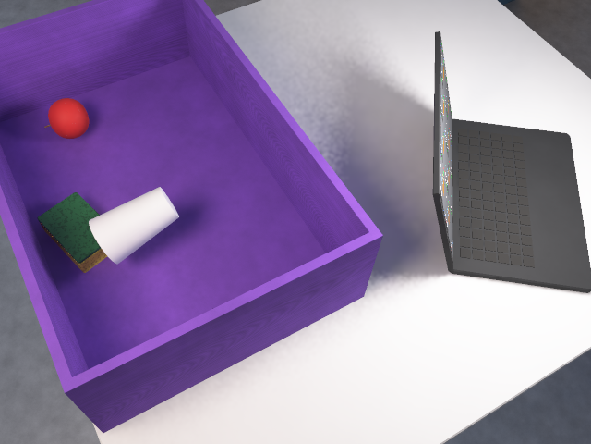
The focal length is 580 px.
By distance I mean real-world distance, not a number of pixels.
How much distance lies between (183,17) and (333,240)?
514 mm

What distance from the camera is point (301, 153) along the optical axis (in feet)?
2.67

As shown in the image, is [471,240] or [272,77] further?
[272,77]

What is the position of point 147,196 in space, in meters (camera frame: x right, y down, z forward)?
(-0.205, -0.035, 0.805)

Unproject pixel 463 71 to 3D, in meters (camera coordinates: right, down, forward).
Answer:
(0.323, -0.289, 1.133)

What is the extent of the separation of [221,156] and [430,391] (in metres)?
0.50

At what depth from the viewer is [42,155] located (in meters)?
0.98

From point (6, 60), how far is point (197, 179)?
0.36 metres

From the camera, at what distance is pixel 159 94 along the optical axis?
106.5 centimetres

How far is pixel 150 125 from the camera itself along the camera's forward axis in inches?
40.29

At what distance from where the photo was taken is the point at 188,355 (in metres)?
0.69

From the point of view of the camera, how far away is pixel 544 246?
90.8cm

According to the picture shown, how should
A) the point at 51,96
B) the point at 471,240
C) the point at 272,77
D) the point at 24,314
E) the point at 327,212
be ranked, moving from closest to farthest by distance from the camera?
the point at 327,212, the point at 471,240, the point at 51,96, the point at 272,77, the point at 24,314

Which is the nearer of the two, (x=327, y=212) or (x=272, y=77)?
(x=327, y=212)

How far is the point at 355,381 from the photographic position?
2.596ft

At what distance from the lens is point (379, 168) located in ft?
3.26

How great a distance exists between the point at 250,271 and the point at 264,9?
617 millimetres
